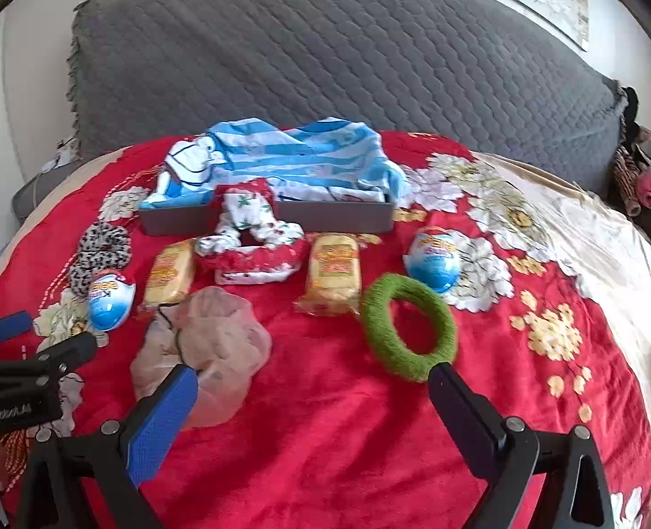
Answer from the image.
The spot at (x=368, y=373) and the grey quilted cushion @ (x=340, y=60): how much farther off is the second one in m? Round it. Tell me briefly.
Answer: The depth of the grey quilted cushion @ (x=340, y=60) exceeds that of the spot at (x=368, y=373) by 0.39m.
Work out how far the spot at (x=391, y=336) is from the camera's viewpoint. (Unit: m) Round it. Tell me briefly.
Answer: The spot at (x=391, y=336) has a depth from the camera of 0.17m.
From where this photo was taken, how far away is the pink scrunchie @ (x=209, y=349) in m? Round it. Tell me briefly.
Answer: From the viewpoint of this photo, the pink scrunchie @ (x=209, y=349) is 0.14m away.
